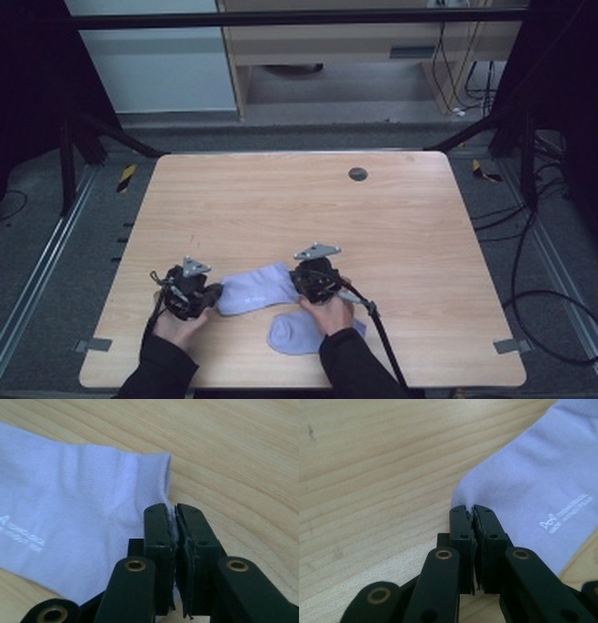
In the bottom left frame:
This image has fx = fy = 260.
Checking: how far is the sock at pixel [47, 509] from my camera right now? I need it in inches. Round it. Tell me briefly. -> Looking through the camera, the sock at pixel [47, 509] is about 6 inches away.
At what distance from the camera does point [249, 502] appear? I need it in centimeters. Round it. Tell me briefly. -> The range from the camera to point [249, 502] is 14 centimeters.
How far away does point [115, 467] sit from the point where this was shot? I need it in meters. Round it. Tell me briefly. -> The camera is separated from point [115, 467] by 0.14 meters.
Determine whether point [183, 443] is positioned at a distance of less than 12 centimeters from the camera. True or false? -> False.
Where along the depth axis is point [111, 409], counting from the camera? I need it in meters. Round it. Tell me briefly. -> Measured from the camera, point [111, 409] is 0.19 meters away.
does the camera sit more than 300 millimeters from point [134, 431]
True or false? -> False.
